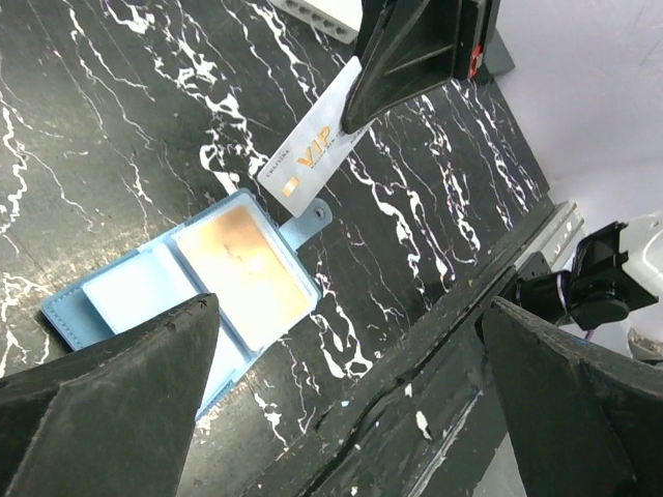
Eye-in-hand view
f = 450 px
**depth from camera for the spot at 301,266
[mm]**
Around 349 millimeters

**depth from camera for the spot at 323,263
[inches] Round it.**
Around 15 inches

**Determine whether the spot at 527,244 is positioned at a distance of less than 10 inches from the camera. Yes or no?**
No

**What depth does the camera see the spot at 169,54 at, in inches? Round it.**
Around 13 inches

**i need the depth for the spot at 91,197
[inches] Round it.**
Around 11 inches

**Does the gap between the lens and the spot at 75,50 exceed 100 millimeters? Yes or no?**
Yes

